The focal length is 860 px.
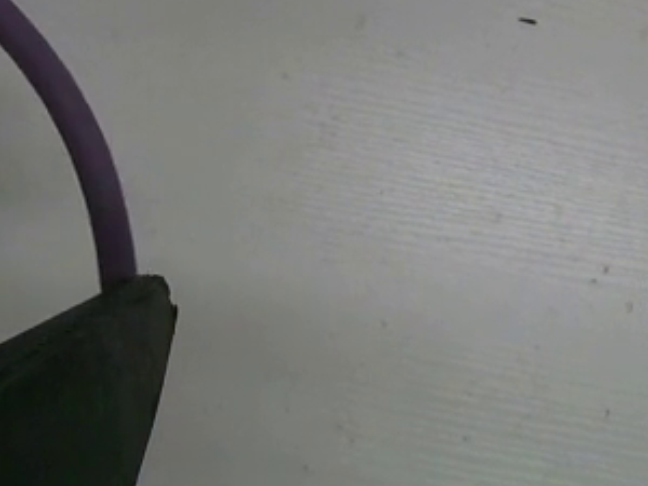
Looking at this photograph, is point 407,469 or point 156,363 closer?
point 156,363

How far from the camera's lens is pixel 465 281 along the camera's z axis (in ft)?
1.13

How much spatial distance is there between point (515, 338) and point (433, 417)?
0.05 meters

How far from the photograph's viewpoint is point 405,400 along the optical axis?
0.34 meters

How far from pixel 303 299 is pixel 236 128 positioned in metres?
0.07

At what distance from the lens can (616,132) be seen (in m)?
0.35

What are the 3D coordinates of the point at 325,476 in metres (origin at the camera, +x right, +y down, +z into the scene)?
(0.001, 0.090, 0.342)

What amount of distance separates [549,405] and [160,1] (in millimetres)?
224

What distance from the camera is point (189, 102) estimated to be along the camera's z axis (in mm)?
342

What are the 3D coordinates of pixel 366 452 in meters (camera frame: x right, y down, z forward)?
(0.017, 0.082, 0.343)

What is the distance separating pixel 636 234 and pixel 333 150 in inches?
5.15

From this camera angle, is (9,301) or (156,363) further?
(9,301)

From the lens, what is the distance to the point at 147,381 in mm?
145

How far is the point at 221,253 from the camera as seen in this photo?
342 mm

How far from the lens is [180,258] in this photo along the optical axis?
0.34 m

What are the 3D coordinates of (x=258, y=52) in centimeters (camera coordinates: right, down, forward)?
(-2.6, -7.6, 34.2)

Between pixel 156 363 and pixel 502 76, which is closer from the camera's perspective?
pixel 156 363

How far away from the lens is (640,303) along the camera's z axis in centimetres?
34.5

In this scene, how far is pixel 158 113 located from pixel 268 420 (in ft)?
0.41

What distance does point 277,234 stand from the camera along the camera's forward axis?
1.123 feet

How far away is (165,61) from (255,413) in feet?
0.46
